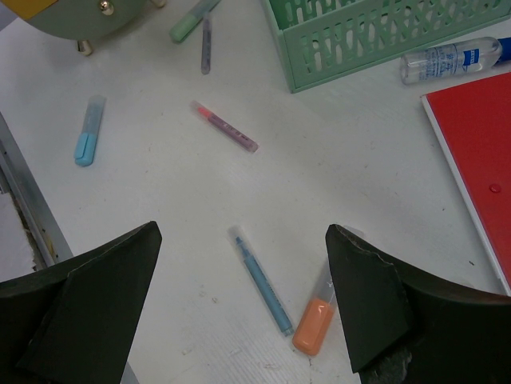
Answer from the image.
How much lateral travel brings the tool tip in line with the red notebook? (Unit: inches) Just the number. Count right as positive.
8
What's the distance from my viewpoint to the blue pen located at <272, 302>? (Unit: inches) Just the number.
11
How far the fingers are from the orange highlighter? (Unit: inches) Just the number.
6
In gripper-forward terms, how far away is the red notebook from the tips? (Unit: inches) Just the number.
7
In the photo, does the blue pen located at <272, 302> appear to the left of the hand?
No
